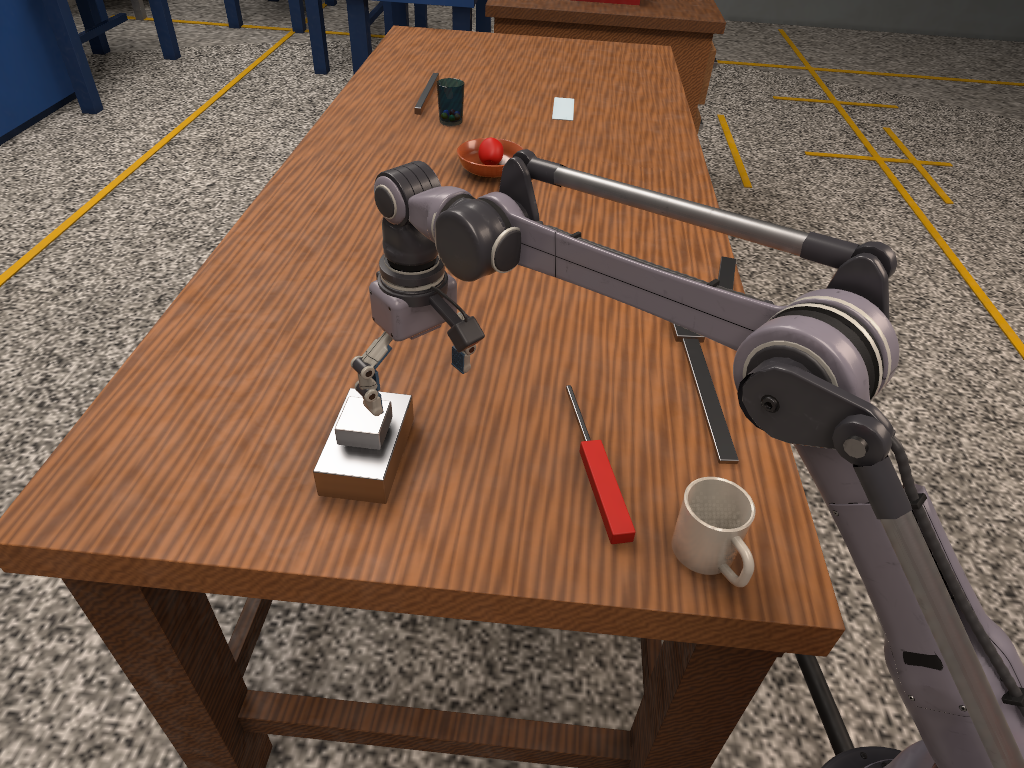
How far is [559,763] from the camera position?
123.5cm

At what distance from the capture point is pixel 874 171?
12.294 feet

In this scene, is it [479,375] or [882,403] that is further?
[882,403]

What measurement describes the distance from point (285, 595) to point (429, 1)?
2.997 metres

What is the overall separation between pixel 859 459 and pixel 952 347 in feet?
8.757

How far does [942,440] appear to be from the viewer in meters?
2.197

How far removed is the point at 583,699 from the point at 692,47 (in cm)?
224.7

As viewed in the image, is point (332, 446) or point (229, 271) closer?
point (332, 446)

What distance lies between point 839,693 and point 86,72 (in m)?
4.396

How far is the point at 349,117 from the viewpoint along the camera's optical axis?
5.737 feet

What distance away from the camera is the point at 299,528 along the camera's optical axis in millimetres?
806

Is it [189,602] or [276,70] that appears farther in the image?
[276,70]

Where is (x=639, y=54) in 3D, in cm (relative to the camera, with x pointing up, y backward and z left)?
(107.2, -226.7, -41.5)

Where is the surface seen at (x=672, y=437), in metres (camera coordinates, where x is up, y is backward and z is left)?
(-0.073, -0.946, -0.218)

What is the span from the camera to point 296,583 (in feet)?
2.536

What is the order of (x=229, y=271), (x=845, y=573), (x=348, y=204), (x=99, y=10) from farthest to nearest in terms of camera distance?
(x=99, y=10) → (x=845, y=573) → (x=348, y=204) → (x=229, y=271)

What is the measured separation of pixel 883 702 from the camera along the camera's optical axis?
61.15 inches

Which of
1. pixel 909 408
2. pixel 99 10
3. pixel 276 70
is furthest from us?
pixel 99 10

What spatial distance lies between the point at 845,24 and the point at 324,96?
4.561m

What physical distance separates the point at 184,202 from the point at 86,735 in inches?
93.49

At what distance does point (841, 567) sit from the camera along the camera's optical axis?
1.819 meters

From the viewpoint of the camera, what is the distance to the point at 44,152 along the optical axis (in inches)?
135.84

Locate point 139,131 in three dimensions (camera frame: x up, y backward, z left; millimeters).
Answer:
(1339, -3694, 1975)
